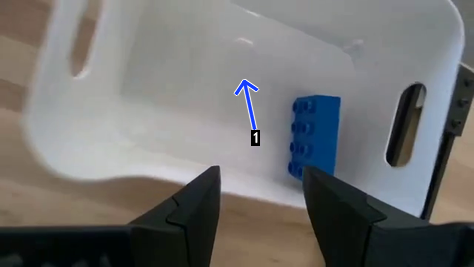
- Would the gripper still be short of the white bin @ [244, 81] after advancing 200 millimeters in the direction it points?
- no
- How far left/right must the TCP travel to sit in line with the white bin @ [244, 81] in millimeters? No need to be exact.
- From here, 8 millimeters left.
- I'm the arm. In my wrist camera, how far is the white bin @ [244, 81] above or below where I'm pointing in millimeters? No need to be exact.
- Around 26 millimeters up, I think.
